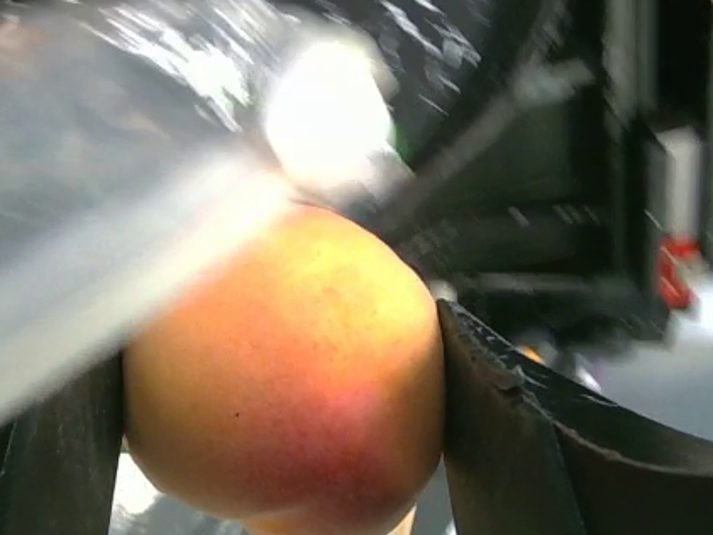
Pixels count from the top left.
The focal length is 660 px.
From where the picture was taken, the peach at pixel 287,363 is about 112 millimeters away.
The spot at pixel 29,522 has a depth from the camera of 84 millimeters.
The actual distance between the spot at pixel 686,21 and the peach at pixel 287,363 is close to 105 millimeters.
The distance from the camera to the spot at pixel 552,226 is 192 millimeters.
